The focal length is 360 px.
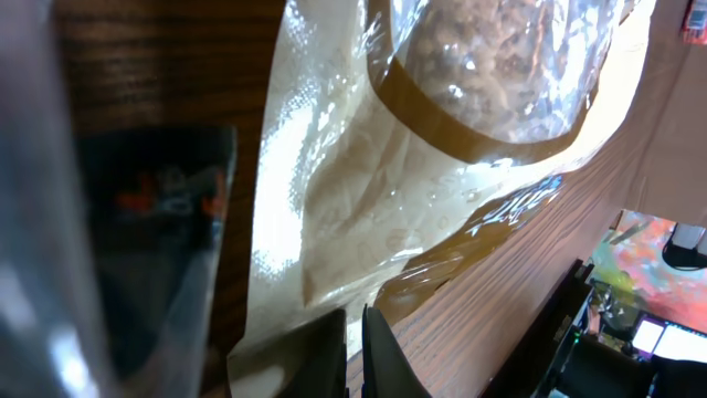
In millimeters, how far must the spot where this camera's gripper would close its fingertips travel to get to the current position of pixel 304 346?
13

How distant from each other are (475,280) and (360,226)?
0.11m

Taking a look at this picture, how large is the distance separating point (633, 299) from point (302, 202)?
181.7 cm

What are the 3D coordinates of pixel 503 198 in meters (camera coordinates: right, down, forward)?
(0.065, -0.001, 0.156)

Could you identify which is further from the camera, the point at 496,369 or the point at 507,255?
the point at 496,369

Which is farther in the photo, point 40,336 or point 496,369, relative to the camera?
point 496,369

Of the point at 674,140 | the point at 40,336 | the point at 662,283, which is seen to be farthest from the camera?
the point at 662,283

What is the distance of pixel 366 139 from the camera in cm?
8.5

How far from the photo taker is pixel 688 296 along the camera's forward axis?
50.70 inches

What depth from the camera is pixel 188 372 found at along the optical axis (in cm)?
6.9

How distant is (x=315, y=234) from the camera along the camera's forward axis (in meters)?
0.08

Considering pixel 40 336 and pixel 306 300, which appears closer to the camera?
pixel 40 336

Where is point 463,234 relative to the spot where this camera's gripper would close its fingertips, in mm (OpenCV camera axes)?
(43, -20, 44)

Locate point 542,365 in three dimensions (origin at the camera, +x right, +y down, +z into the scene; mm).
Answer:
(165, 145, 311)

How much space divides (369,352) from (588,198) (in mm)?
344

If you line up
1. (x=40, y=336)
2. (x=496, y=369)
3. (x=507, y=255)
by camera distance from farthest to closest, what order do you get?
(x=496, y=369), (x=507, y=255), (x=40, y=336)

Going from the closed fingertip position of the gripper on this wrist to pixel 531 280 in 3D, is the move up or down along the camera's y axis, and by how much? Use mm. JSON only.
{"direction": "down", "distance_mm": 27}

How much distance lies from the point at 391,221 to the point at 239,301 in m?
0.04

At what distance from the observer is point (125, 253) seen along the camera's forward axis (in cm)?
5.4

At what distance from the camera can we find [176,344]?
0.212 feet

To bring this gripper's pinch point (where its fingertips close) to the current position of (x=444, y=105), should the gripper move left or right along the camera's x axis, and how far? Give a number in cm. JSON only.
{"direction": "right", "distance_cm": 2.7}

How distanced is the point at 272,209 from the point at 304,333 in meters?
0.04

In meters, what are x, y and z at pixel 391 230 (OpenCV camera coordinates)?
(0.010, 0.008, 0.099)

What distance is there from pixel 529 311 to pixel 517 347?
38mm

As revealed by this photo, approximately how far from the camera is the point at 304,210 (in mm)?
76

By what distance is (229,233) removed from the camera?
66 mm

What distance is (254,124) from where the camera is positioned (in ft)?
0.21
